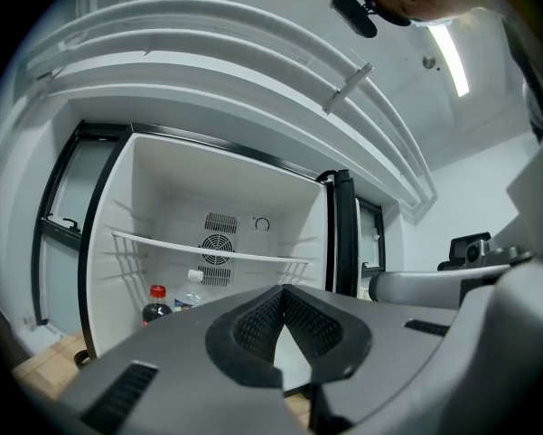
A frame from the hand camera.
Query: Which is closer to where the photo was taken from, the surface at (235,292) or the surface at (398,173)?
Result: That's the surface at (235,292).
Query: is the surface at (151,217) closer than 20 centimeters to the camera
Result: No
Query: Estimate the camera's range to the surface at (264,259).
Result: It's roughly 23.0 centimeters from the lens.
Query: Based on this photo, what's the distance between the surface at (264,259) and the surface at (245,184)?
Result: 15.3 centimeters
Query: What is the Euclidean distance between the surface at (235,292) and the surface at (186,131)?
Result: Roughly 38.3 centimeters in a straight line.
